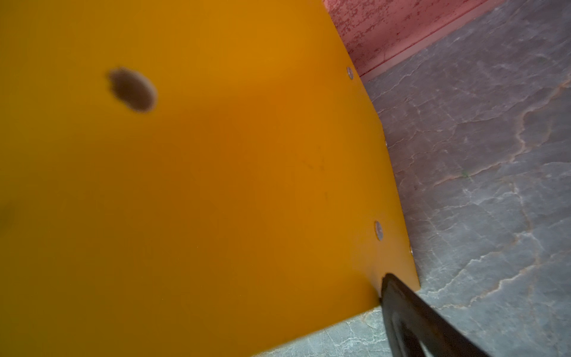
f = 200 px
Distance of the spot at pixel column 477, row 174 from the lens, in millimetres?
About 210 mm.

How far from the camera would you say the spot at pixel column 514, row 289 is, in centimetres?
About 17.2 cm.

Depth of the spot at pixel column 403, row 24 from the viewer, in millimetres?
About 295 mm.

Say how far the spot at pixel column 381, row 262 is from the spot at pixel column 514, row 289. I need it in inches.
About 6.2 in.

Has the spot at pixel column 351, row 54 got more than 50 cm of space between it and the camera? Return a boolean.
False

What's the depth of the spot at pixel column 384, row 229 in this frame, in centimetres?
About 14.5 cm.

